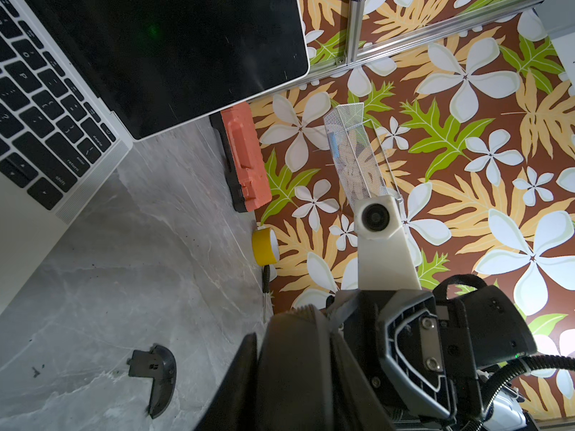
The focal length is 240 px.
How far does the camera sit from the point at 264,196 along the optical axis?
614mm

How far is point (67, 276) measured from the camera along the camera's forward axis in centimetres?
18.0

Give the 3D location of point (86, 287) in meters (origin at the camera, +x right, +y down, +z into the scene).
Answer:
(-0.158, 0.053, 0.192)

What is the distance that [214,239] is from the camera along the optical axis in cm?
42.3

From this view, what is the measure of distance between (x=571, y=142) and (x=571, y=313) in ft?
1.36

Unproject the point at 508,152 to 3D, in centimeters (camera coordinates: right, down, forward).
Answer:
(60.9, -16.4, 65.4)

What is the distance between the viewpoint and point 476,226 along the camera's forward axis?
2.122ft

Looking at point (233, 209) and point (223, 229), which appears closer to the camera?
point (223, 229)

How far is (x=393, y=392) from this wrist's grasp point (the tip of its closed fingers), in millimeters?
105

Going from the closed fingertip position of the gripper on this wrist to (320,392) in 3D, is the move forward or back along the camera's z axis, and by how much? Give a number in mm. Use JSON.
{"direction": "back", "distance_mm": 32}

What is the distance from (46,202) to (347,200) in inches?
26.15

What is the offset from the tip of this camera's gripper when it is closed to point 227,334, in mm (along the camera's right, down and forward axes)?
(-98, 130, 298)

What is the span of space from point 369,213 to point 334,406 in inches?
6.13

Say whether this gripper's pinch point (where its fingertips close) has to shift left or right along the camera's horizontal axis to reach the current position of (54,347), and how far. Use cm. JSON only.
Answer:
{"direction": "left", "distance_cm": 15.6}

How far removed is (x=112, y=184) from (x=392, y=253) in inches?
10.51

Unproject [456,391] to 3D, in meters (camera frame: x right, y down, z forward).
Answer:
(0.104, 0.101, 0.148)

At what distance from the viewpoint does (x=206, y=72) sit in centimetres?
24.1

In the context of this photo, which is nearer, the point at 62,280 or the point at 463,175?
the point at 62,280

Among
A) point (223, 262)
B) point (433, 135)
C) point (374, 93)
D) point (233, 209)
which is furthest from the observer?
point (374, 93)

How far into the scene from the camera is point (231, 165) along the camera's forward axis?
1.753ft

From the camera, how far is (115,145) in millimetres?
240

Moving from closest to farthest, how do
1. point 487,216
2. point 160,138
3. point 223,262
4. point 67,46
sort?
point 67,46 < point 160,138 < point 223,262 < point 487,216

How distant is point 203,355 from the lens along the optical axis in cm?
32.1

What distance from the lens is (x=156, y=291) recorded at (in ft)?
0.87

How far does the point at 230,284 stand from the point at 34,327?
29.9 centimetres

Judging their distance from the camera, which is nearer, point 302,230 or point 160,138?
point 160,138

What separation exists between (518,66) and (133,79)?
965mm
